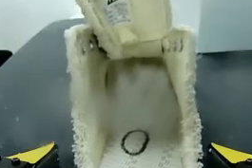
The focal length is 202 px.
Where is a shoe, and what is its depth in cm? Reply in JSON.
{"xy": [134, 127], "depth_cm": 17.7}
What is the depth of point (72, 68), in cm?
12.6
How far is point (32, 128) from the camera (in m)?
0.188
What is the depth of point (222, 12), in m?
0.336
